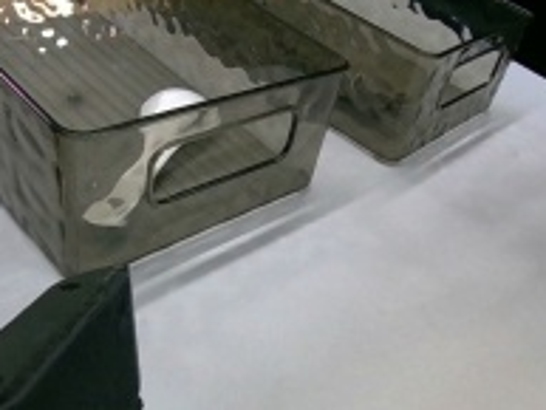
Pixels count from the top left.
What distance is the surface at 35,49 from the camera at?
a: 16 in b: 8 in
Answer: a
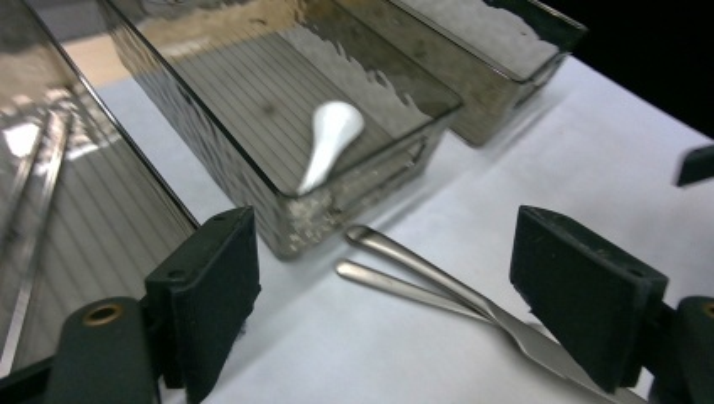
What distance is the surface at 118,384 from the camera at? Roughly is fine.
Answer: 2 in.
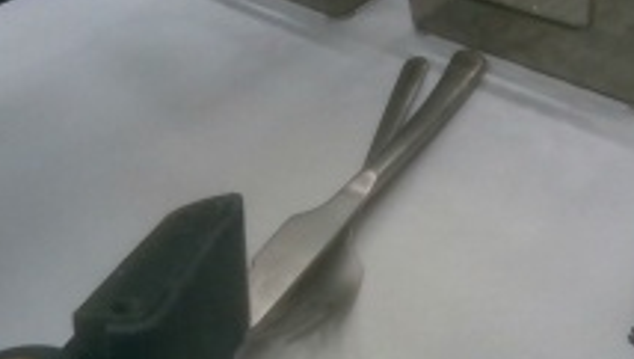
What distance is the surface at 333,292 from the camera at?
a: 9 in b: 5 in
Answer: a
